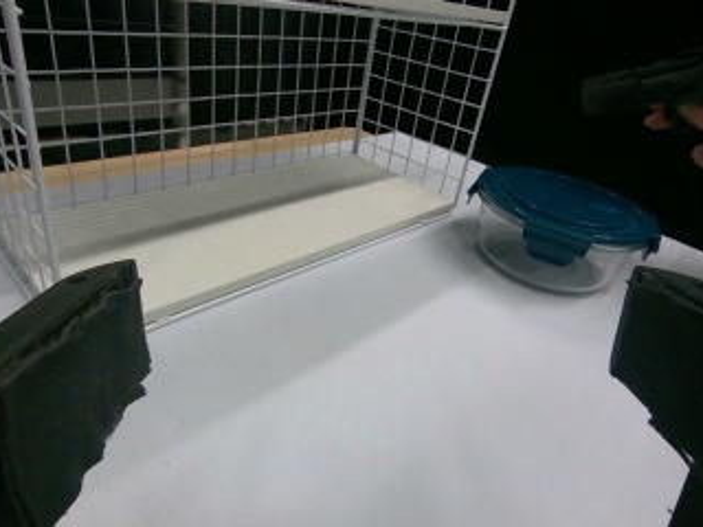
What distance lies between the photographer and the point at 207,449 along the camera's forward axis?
0.230m

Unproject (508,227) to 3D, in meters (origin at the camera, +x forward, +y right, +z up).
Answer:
(0.448, 0.146, 0.034)

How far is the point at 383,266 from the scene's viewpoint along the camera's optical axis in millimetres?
410

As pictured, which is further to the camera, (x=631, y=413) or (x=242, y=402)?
(x=631, y=413)

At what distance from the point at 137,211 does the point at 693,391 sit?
0.395m

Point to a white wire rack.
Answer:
(201, 165)

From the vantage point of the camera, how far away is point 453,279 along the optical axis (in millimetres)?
410

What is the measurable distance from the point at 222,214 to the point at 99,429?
1.152ft

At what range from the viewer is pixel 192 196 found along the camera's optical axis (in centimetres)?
43.0

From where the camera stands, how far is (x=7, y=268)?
1.059ft

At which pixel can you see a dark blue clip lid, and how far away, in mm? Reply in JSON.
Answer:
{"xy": [563, 227], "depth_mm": 379}

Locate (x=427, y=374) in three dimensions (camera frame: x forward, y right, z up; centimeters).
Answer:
(30.3, 4.8, -7.0)

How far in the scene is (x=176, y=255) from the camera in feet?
1.128

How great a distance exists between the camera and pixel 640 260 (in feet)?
1.657

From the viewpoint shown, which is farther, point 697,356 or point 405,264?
point 405,264

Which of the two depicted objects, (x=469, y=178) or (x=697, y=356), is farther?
(x=469, y=178)

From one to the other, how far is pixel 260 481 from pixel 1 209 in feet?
0.920

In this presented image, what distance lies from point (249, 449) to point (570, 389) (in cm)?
20.9

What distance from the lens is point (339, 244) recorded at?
404 millimetres
